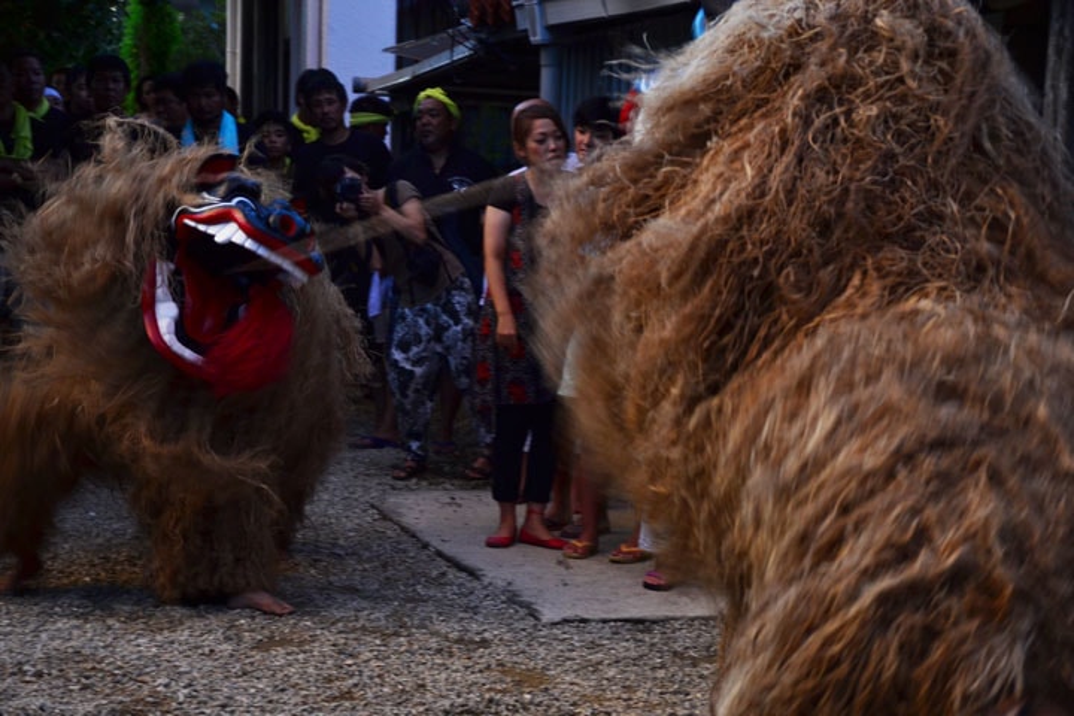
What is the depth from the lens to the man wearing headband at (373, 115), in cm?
988.3
